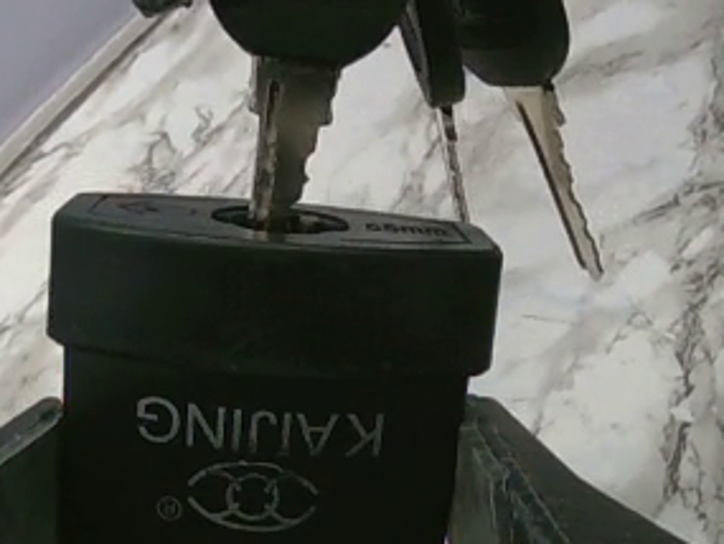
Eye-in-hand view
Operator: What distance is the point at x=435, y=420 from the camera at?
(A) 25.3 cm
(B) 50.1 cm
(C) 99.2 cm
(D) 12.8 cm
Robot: D
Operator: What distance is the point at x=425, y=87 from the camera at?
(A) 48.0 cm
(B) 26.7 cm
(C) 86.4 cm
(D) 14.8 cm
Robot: D
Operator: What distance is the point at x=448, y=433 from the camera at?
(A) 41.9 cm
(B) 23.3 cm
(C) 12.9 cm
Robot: C
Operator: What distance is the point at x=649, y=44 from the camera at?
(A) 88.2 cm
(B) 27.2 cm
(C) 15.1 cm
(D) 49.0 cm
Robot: D
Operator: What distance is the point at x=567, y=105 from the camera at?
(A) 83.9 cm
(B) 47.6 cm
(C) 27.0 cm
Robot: B
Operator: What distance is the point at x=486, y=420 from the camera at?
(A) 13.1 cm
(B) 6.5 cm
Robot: A
